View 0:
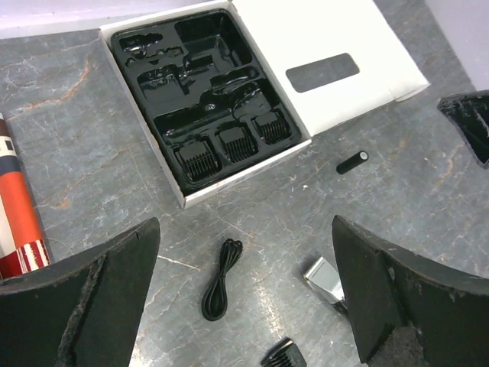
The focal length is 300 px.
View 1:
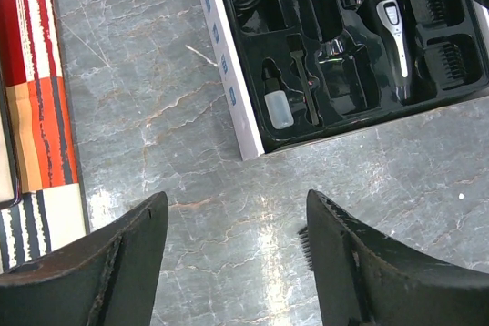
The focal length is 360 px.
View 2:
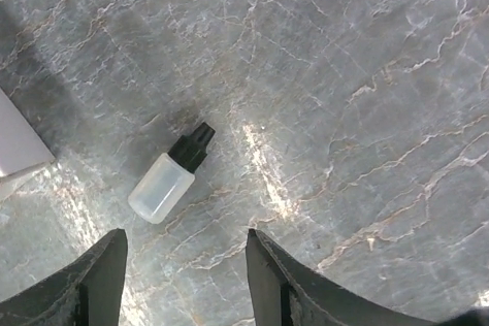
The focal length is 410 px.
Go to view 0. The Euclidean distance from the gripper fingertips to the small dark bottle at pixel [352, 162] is 36.7 centimeters.
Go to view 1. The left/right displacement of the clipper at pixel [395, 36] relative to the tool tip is 15.1 centimeters to the right.
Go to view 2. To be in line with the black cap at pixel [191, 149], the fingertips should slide 0.2 centimeters to the right.
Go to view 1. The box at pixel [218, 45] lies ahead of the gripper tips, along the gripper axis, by 20.0 centimeters.
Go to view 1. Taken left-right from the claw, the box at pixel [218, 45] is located 1.8 centimeters to the left.
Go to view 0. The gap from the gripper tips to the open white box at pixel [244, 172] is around 26.1 centimeters.
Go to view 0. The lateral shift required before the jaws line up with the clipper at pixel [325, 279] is 11.0 centimeters to the right.
